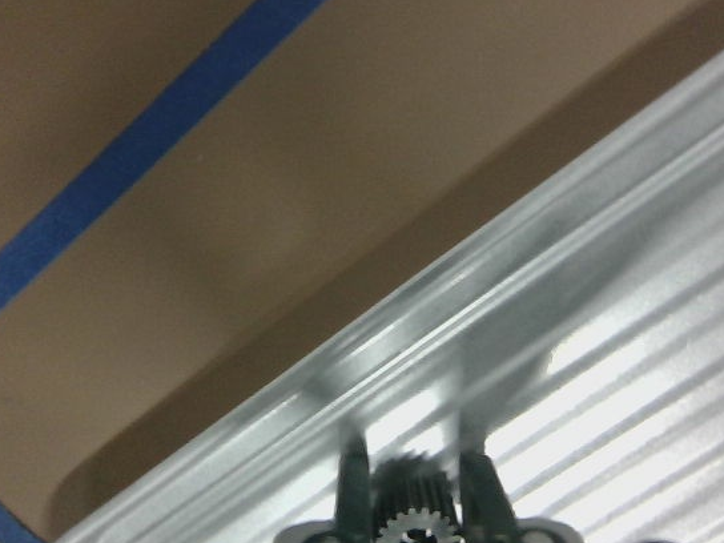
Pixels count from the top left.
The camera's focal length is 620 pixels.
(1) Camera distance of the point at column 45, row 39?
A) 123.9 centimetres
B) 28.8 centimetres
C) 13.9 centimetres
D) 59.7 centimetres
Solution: C) 13.9 centimetres
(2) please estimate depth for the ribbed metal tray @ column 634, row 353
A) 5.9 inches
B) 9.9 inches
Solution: A) 5.9 inches
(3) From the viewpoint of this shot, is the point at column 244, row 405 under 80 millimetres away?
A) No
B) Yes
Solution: A) No
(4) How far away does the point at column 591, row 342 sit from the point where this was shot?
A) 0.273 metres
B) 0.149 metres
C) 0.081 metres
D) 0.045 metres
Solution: B) 0.149 metres
